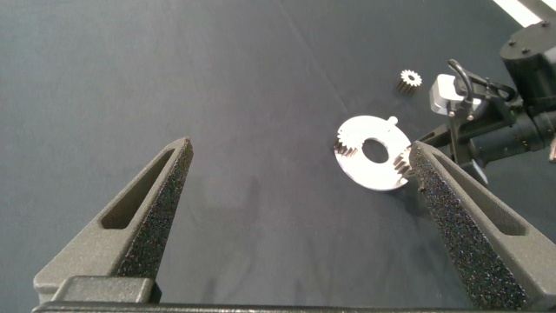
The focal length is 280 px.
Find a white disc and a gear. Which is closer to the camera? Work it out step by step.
White disc: pixel (377, 176), depth ≈ 44.3 cm
Gear: pixel (410, 82), depth ≈ 54.2 cm
Depths: 44.3 < 54.2
Closer to the camera: white disc
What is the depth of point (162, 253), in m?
0.092
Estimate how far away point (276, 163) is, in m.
0.433
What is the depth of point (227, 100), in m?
0.480
